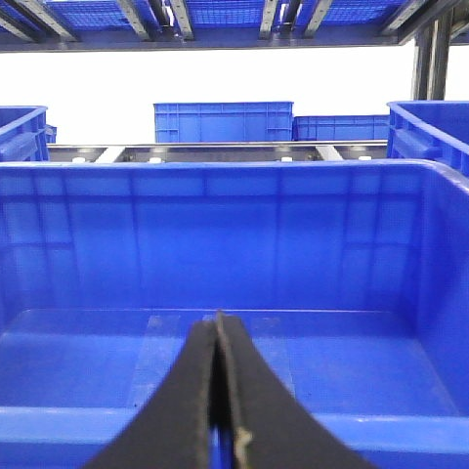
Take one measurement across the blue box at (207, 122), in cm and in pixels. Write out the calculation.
True size ≈ 42.0 cm
Endpoints: (155, 123), (291, 121)
Apparent size = √((291 - 155)² + (123 - 121)²) = 136 px
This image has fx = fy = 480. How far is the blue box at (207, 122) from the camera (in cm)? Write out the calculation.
Depth = focal length · true size / apparent size = 480 · 42.0 / 136 = 148.2 cm
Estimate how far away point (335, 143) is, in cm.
114.3
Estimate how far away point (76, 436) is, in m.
0.16
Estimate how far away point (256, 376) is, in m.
0.09
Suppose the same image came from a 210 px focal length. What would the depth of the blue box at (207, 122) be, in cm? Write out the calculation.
Depth = focal length · true size / apparent size = 210 · 42.0 / 136 = 64.9 cm
